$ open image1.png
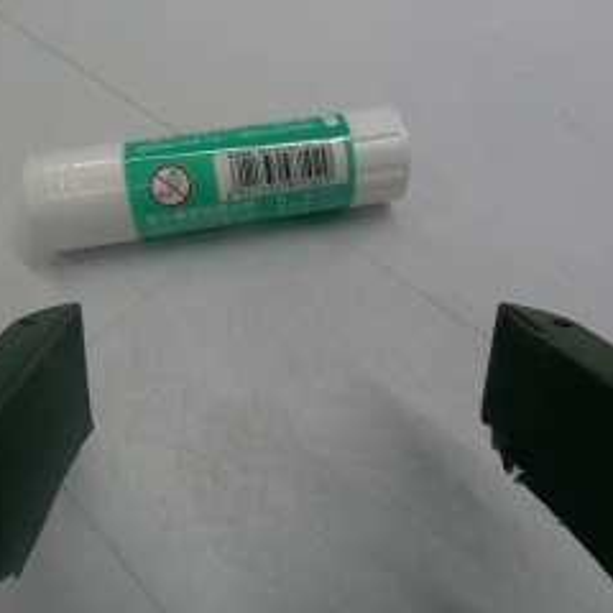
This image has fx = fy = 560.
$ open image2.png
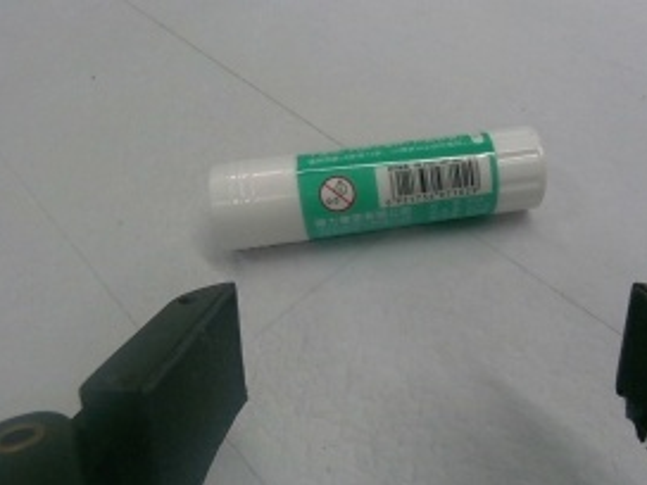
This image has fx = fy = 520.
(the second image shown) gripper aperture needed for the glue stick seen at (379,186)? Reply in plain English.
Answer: 1.0 in
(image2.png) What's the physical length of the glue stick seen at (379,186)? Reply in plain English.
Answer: I make the glue stick seen at (379,186) about 3.8 in.
